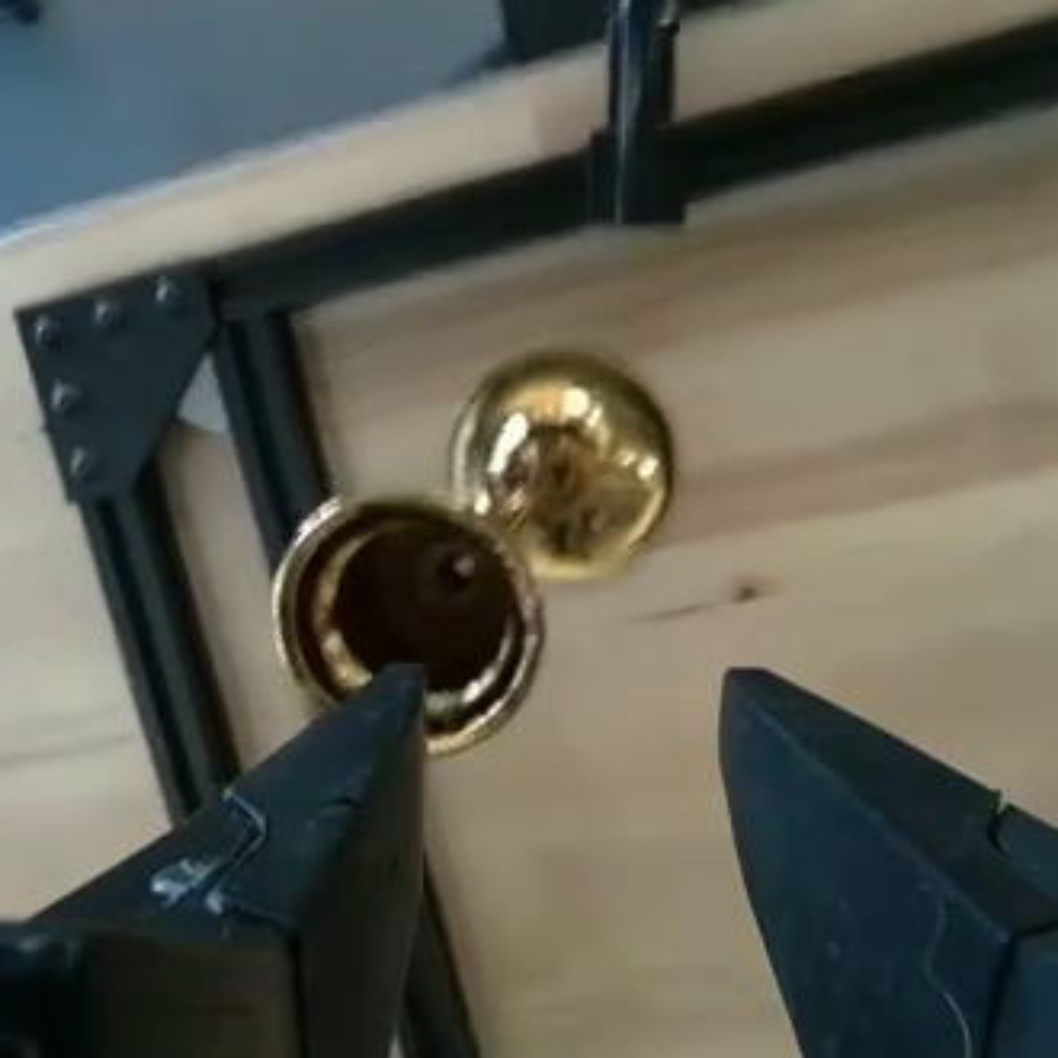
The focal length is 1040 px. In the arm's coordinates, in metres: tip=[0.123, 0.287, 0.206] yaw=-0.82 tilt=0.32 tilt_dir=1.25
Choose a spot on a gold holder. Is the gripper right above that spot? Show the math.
Gold holder: pixel (562, 524)
Where the gripper would land: (628, 571)
Offset right in the image: about -0.020 m
Offset up in the image: about 0.016 m
Image right, in the arm's axes = (cos(yaw), sin(yaw)) = (cos(-0.82), sin(-0.82)) = (0.682, -0.731)
Image up, in the arm's axes = (-sin(yaw), cos(yaw)) = (0.731, 0.682)
Move = offset right * image right + offset up * image up = -0.020 * (0.682, -0.731) + 0.016 * (0.731, 0.682) = (-0.002, 0.026) m
New position = tip + move = (0.123, 0.287) + (-0.002, 0.026) = (0.121, 0.313) m
Length of the move = sqrt((-0.002)^2 + 0.026^2) = 0.026 m
Lined up (within 0.02 m)? 0.026 >= 0.02, so no
